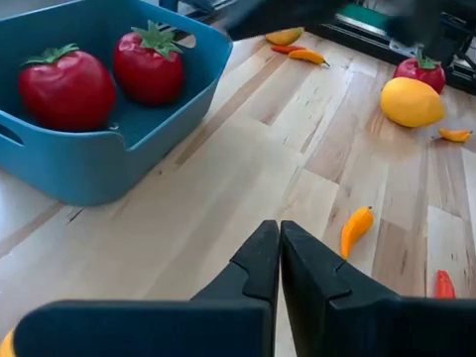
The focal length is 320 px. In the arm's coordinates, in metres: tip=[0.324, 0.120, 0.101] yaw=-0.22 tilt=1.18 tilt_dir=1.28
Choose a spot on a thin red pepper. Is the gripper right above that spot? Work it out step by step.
Thin red pepper: at (444, 289)
Where the gripper would land: (234, 354)
Error right in the image ≈ 0.157 m
Error up in the image ≈ 0.055 m
Image right, in the arm's axes = (cos(yaw), sin(yaw)) = (cos(-0.22), sin(-0.22)) = (0.976, -0.218)
Image up, in the arm's axes = (-sin(yaw), cos(yaw)) = (0.218, 0.976)
Move = error right × image right + error up × image up = 0.157 × (0.976, -0.218) + 0.055 × (0.218, 0.976) = (0.165, 0.019) m
Target = tip + move = (0.324, 0.120) + (0.165, 0.019) = (0.489, 0.139) m
Length of the move = √(0.165² + 0.019²) = 0.166 m
Lined up (within 0.02 m)? 0.166 ≥ 0.02, so no
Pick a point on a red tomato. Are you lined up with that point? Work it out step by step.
Red tomato: at (65, 84)
Where the gripper would land: (234, 354)
Error right in the image ≈ -0.143 m
Error up in the image ≈ 0.153 m
Image right, in the arm's axes = (cos(yaw), sin(yaw)) = (cos(-0.22), sin(-0.22)) = (0.976, -0.218)
Image up, in the arm's axes = (-sin(yaw), cos(yaw)) = (0.218, 0.976)
Move = error right × image right + error up × image up = -0.143 × (0.976, -0.218) + 0.153 × (0.218, 0.976) = (-0.106, 0.181) m
Target = tip + move = (0.324, 0.120) + (-0.106, 0.181) = (0.218, 0.301) m
Length of the move = √((-0.106)² + 0.181²) = 0.210 m
Lined up (within 0.02 m)? 0.210 ≥ 0.02, so no
